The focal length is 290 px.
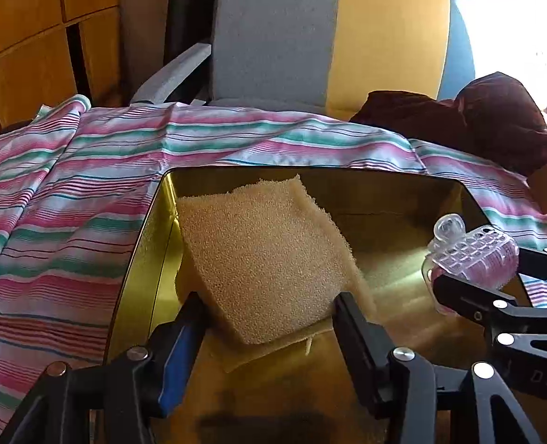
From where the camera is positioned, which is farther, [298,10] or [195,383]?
[298,10]

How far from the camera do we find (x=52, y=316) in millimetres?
167

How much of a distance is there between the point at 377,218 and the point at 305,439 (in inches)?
7.77

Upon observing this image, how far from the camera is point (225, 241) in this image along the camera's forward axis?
10.5 cm

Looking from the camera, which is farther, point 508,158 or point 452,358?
point 508,158

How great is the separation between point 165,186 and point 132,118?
0.239 m

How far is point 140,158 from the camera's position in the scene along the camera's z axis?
0.305 meters

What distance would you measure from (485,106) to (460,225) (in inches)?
15.87

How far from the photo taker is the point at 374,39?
709 mm

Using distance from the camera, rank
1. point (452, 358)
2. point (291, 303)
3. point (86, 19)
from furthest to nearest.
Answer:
point (86, 19)
point (452, 358)
point (291, 303)

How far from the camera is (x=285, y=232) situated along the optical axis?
0.390 feet

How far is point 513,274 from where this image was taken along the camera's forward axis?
0.440ft

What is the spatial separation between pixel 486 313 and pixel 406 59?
0.897 metres

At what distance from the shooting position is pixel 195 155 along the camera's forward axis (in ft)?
1.028

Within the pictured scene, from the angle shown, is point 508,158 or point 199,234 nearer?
point 199,234

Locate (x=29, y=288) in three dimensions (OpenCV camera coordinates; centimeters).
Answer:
(-21.5, 5.9, 18.1)

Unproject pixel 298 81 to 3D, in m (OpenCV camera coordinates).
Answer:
(0.080, -0.437, 0.812)

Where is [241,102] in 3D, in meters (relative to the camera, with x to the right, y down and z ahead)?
(-0.100, -0.379, 0.849)

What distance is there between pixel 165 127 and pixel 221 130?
0.250ft

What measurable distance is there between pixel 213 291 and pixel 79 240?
0.196 metres

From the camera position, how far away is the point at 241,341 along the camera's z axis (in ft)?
0.296

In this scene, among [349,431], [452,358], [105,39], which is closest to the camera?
[349,431]

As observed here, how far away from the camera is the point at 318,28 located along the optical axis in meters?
0.709
